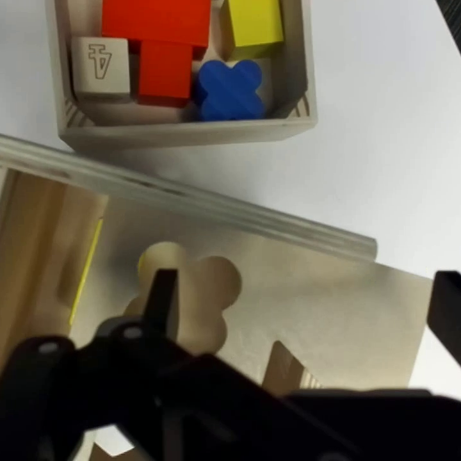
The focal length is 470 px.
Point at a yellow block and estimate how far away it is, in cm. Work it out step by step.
Location: (249, 37)
Opposite edges: (221, 30), (281, 27)
Size in the image = √((281 − 221)² + (30 − 27)²) = 60 px
Real size ≈ 3.5 cm
Depth = focal length × real size ÷ size in the image = 470 × 3.5 ÷ 60 = 27.4 cm
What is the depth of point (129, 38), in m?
0.257
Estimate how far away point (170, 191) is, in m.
0.158
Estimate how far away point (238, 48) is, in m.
0.269
